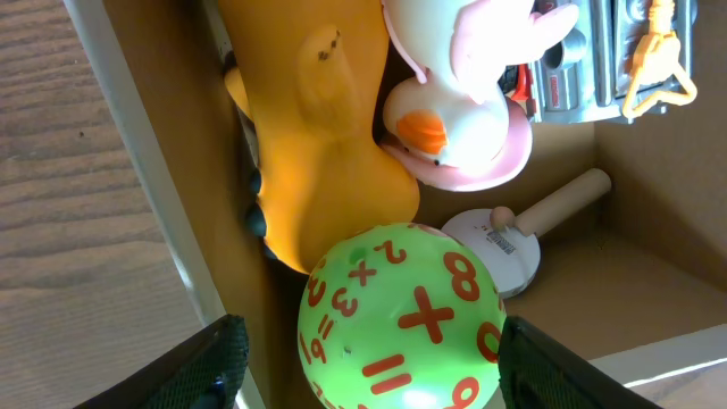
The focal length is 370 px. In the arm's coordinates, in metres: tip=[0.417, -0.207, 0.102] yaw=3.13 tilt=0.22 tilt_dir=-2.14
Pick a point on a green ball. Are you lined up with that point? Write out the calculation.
Green ball: pixel (402, 316)
Where the gripper would land: (362, 335)
Gap right in the image ≈ 0.010 m
Gap up in the image ≈ 0.007 m
Image right, in the arm's axes = (cos(yaw), sin(yaw)) = (cos(3.13), sin(3.13)) = (-1.000, 0.012)
Image up, in the arm's axes = (-sin(yaw), cos(yaw)) = (-0.012, -1.000)
Move = gap right * image right + gap up * image up = 0.010 * (-1.000, 0.012) + 0.007 * (-0.012, -1.000) = (-0.010, -0.007) m
Goal = tip + move = (0.417, -0.207) + (-0.010, -0.007) = (0.407, -0.214) m
Distance to move = sqrt((-0.010)^2 + (-0.007)^2) = 0.012 m
Lined up (within 0.02 m)? 0.012 < 0.02, so yes
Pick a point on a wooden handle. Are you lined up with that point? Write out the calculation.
Wooden handle: pixel (579, 193)
Where the gripper would land: (362, 335)
Gap right in the image ≈ 0.122 m
Gap up in the image ≈ 0.015 m
Image right, in the arm's axes = (cos(yaw), sin(yaw)) = (cos(3.13), sin(3.13)) = (-1.000, 0.012)
Image up, in the arm's axes = (-sin(yaw), cos(yaw)) = (-0.012, -1.000)
Move = gap right * image right + gap up * image up = 0.122 * (-1.000, 0.012) + 0.015 * (-0.012, -1.000) = (-0.122, -0.014) m
Goal = tip + move = (0.417, -0.207) + (-0.122, -0.014) = (0.295, -0.221) m
Distance to move = sqrt((-0.122)^2 + (-0.014)^2) = 0.123 m
Lined up (within 0.02 m)? 0.123 >= 0.02, so no
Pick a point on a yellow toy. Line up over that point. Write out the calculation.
Yellow toy: pixel (339, 189)
Where the gripper would land: (362, 335)
Gap right in the image ≈ -0.003 m
Gap up in the image ≈ 0.028 m
Image right, in the arm's axes = (cos(yaw), sin(yaw)) = (cos(3.13), sin(3.13)) = (-1.000, 0.012)
Image up, in the arm's axes = (-sin(yaw), cos(yaw)) = (-0.012, -1.000)
Move = gap right * image right + gap up * image up = -0.003 * (-1.000, 0.012) + 0.028 * (-0.012, -1.000) = (0.003, -0.028) m
Goal = tip + move = (0.417, -0.207) + (0.003, -0.028) = (0.420, -0.235) m
Distance to move = sqrt(0.003^2 + (-0.028)^2) = 0.028 m
Lined up before moving (within 0.02 m)? 0.028 >= 0.02, so no
